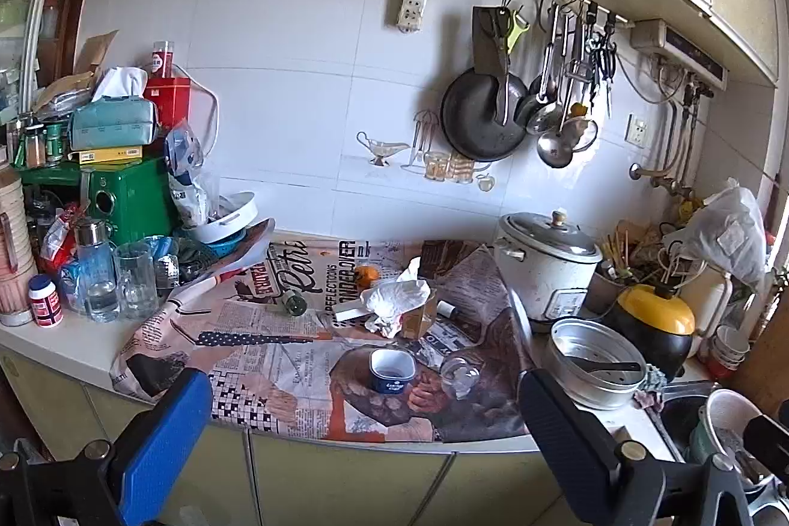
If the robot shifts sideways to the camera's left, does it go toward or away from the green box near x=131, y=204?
Toward

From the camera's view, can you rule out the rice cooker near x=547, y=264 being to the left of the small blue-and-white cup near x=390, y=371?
Yes

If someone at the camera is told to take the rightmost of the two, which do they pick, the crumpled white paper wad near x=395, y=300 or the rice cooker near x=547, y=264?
The rice cooker

